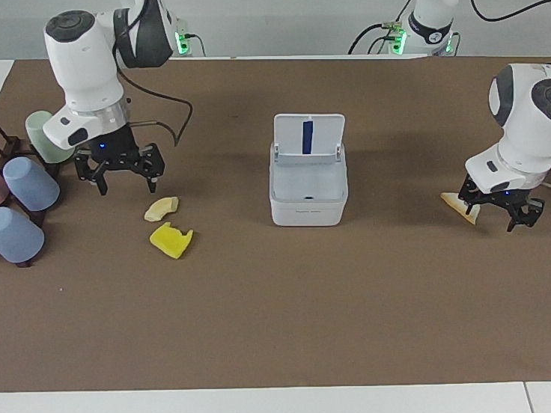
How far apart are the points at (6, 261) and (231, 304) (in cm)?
44.3
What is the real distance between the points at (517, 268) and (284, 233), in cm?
46.6
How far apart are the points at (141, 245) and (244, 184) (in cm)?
24.5
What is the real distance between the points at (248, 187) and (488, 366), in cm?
56.8
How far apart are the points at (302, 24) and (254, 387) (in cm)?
150.3
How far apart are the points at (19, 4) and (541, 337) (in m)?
2.03
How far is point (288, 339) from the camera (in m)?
0.82
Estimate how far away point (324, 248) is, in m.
0.93
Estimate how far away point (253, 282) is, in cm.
88.3
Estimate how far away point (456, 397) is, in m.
0.78
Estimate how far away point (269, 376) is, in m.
0.79
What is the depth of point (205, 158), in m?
1.05
